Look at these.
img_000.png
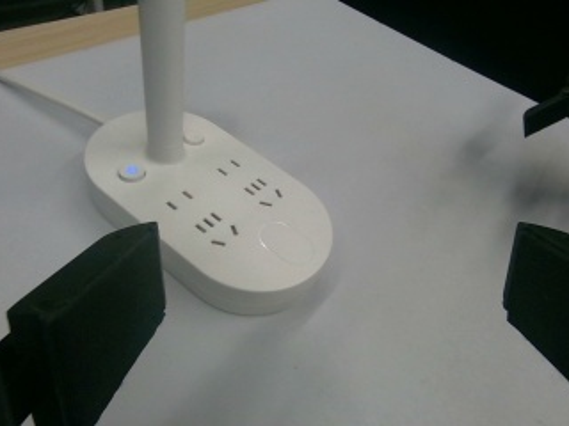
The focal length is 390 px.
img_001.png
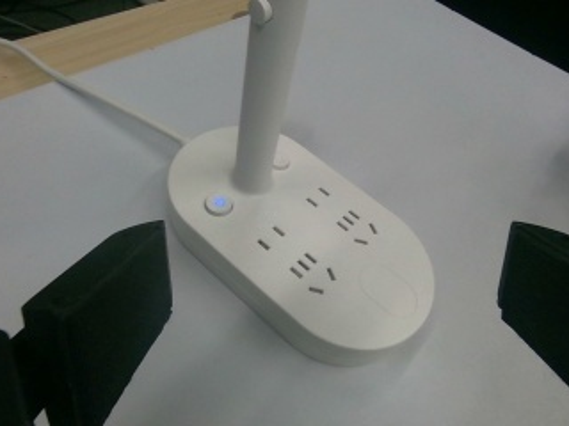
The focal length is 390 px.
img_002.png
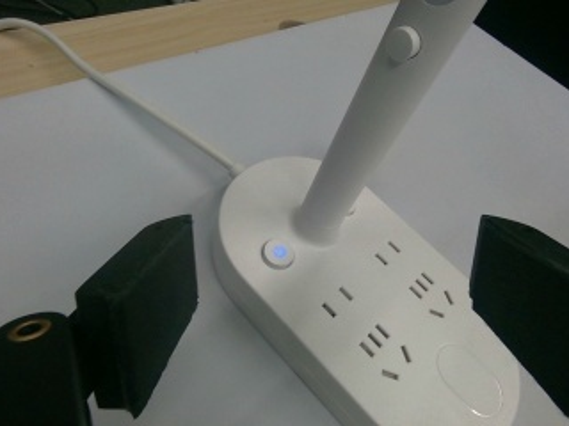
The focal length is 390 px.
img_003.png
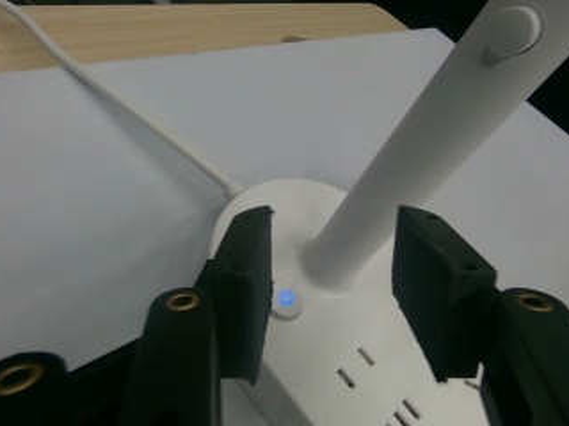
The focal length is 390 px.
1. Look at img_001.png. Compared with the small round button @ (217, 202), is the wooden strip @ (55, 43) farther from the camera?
yes
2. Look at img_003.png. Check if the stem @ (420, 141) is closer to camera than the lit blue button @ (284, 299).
yes
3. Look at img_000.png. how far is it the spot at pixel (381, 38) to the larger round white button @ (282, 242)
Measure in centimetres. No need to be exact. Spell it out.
forty-three centimetres
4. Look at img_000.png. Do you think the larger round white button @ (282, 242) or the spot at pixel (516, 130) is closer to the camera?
the larger round white button @ (282, 242)
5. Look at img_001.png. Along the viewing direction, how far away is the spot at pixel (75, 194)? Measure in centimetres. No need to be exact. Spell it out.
twenty-five centimetres
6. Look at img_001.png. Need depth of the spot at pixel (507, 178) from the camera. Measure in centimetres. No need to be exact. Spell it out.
thirty-three centimetres
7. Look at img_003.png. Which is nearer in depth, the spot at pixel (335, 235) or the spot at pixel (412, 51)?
the spot at pixel (335, 235)
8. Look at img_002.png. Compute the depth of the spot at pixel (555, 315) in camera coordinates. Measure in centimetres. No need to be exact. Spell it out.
seven centimetres
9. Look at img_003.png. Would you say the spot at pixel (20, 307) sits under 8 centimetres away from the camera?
no
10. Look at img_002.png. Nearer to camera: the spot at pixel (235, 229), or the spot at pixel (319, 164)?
the spot at pixel (235, 229)
